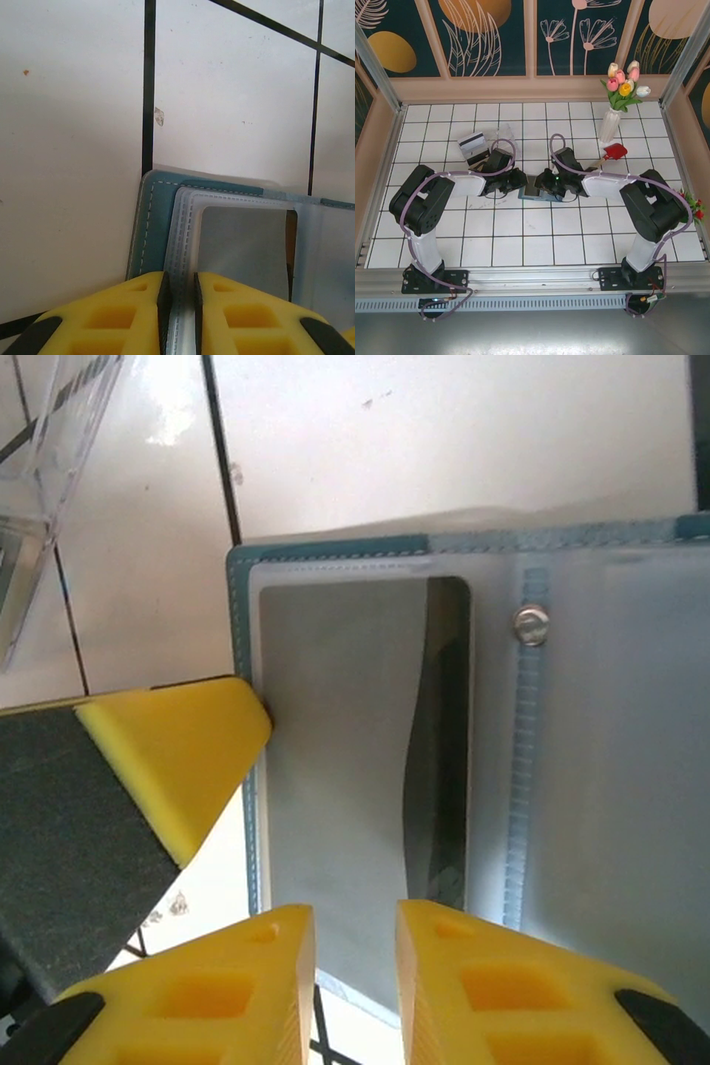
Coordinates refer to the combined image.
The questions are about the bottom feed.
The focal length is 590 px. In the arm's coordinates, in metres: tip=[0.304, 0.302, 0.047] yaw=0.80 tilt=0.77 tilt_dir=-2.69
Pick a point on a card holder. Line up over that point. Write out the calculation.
Card holder: pixel (639, 740)
Going straight down, the gripper lands at: (452, 868)
Error right in the picture: about 0.030 m
Error up in the picture: about 0.029 m
Picture right, in the arm's axes = (cos(yaw), sin(yaw)) = (cos(0.80), sin(0.80)) = (0.697, 0.717)
Picture up, in the arm's axes = (-sin(yaw), cos(yaw)) = (-0.717, 0.697)
Move = error right * picture right + error up * picture up = 0.030 * (0.697, 0.717) + 0.029 * (-0.717, 0.697) = (0.000, 0.042) m
Target = tip + move = (0.304, 0.302) + (0.000, 0.042) = (0.304, 0.344) m
Distance to move = sqrt(0.000^2 + 0.042^2) = 0.042 m
Lined up to begin with (within 0.02 m)? 0.042 >= 0.02, so no
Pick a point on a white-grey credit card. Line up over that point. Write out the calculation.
White-grey credit card: pixel (344, 755)
Going straight down, the gripper lands at: (452, 868)
Error right in the picture: about -0.027 m
Error up in the picture: about 0.019 m
Picture right, in the arm's axes = (cos(yaw), sin(yaw)) = (cos(0.80), sin(0.80)) = (0.697, 0.717)
Picture up, in the arm's axes = (-sin(yaw), cos(yaw)) = (-0.717, 0.697)
Move = error right * picture right + error up * picture up = -0.027 * (0.697, 0.717) + 0.019 * (-0.717, 0.697) = (-0.032, -0.006) m
Target = tip + move = (0.304, 0.302) + (-0.032, -0.006) = (0.272, 0.296) m
Distance to move = sqrt((-0.032)^2 + (-0.006)^2) = 0.033 m
Lined up to begin with (within 0.02 m)? 0.033 >= 0.02, so no
